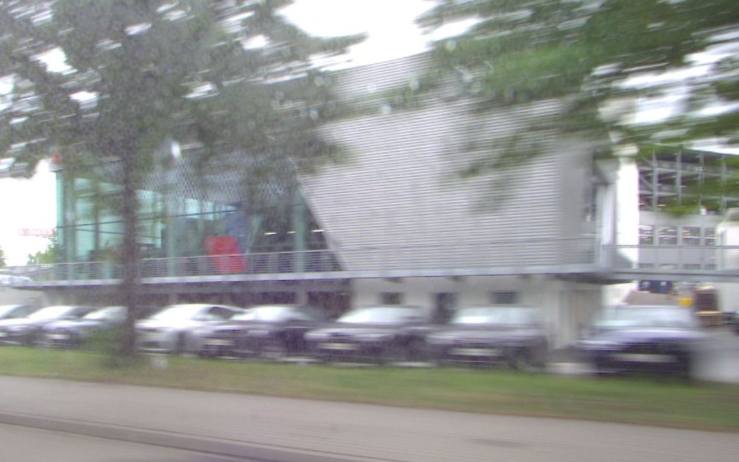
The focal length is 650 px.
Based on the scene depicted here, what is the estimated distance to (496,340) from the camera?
1177 cm

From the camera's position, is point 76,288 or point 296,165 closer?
point 296,165

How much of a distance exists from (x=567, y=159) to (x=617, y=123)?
2457cm

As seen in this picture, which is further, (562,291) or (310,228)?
(310,228)

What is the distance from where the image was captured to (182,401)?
27.6 ft

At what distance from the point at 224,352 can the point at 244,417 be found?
21.8 ft

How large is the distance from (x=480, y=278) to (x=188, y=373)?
1905cm

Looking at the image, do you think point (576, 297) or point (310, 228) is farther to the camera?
point (310, 228)

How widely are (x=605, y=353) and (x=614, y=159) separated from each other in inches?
116

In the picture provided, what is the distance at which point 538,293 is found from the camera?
27.2 metres

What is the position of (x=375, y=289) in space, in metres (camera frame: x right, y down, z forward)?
(0.21, 2.59, 29.96)

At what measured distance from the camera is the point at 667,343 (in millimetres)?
10714

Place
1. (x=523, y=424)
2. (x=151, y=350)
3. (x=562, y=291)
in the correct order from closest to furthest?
(x=523, y=424)
(x=151, y=350)
(x=562, y=291)

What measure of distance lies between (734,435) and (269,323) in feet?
31.4

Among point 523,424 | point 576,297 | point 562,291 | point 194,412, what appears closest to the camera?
point 523,424

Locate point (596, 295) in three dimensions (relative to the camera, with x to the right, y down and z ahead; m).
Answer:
(14.97, 4.28, 45.81)

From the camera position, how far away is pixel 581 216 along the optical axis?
3431 cm

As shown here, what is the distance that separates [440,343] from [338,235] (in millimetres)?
18786

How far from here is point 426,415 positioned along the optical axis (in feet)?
25.1

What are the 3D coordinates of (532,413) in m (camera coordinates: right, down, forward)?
(1.91, 2.09, 7.88)

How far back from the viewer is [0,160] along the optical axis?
14573mm

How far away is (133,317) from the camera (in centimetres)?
1171

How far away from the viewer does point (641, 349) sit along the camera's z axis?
10714 mm
